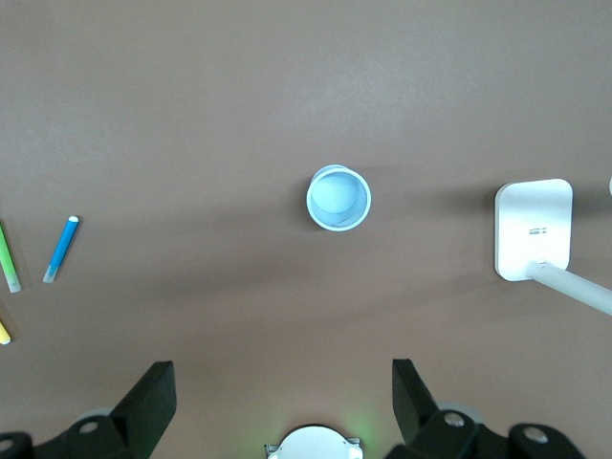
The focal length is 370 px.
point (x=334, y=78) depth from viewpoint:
57.4 centimetres
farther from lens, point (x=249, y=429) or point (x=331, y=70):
Point (x=249, y=429)
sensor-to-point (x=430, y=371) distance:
69.0 centimetres
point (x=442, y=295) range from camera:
65.5 centimetres
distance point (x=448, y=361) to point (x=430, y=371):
3.7 centimetres
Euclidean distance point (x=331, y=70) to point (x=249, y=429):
67.6 centimetres
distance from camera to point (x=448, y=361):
68.5 centimetres
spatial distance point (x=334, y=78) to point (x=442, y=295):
41.2 centimetres
